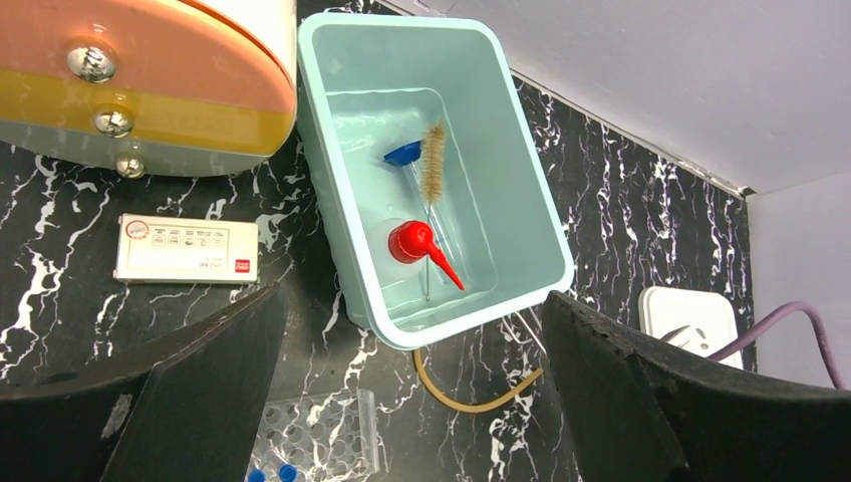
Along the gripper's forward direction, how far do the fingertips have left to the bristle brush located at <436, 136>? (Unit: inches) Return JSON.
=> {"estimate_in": 12.4}
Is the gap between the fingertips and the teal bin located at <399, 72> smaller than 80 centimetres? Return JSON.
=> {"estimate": true}
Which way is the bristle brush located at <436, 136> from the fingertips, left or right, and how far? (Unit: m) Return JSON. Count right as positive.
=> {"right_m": 0.022}
